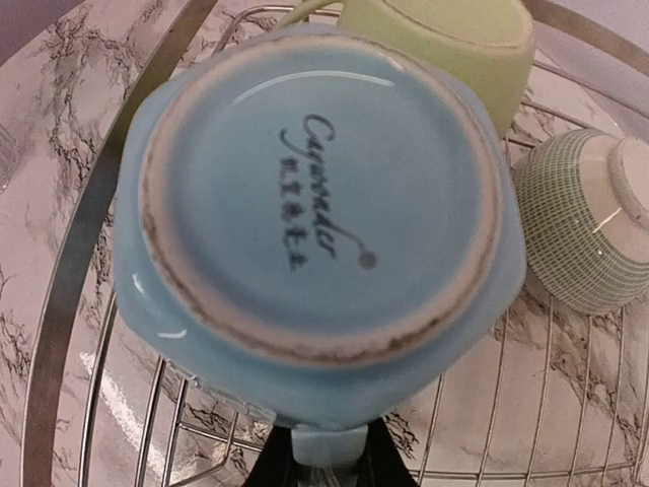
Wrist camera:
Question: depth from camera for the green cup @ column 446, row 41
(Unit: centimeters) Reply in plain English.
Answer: Measured from the camera, the green cup @ column 446, row 41 is 7.6 cm away.

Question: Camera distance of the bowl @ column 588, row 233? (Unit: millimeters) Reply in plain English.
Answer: From the viewpoint of this photo, the bowl @ column 588, row 233 is 128 mm away.

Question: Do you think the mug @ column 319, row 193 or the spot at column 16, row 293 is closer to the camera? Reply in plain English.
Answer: Of the mug @ column 319, row 193 and the spot at column 16, row 293, nearest the camera position is the mug @ column 319, row 193.

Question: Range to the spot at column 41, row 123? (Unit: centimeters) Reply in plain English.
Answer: The spot at column 41, row 123 lies at roughly 23.2 cm from the camera.

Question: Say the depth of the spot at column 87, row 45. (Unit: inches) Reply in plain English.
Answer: The range from the camera to the spot at column 87, row 45 is 10.3 in.

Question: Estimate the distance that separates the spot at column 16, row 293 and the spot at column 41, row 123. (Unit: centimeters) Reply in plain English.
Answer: The Euclidean distance from the spot at column 16, row 293 to the spot at column 41, row 123 measures 15.2 cm.

